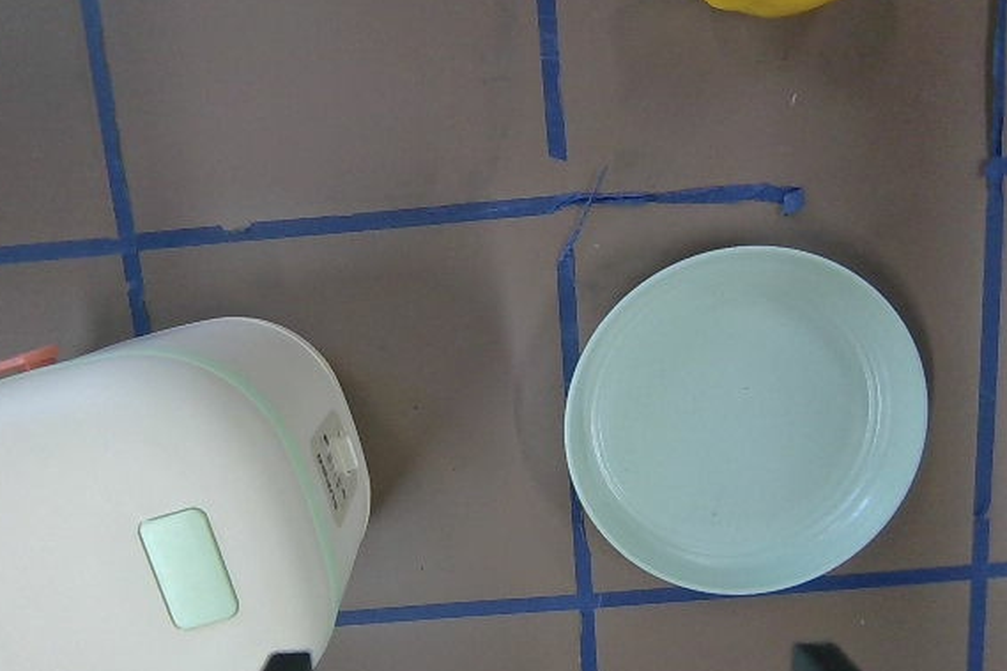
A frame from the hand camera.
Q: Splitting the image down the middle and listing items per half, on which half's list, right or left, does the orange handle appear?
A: Left
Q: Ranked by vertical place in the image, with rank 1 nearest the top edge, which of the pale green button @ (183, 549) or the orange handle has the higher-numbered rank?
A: The pale green button
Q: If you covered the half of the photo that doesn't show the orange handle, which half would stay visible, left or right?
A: Left
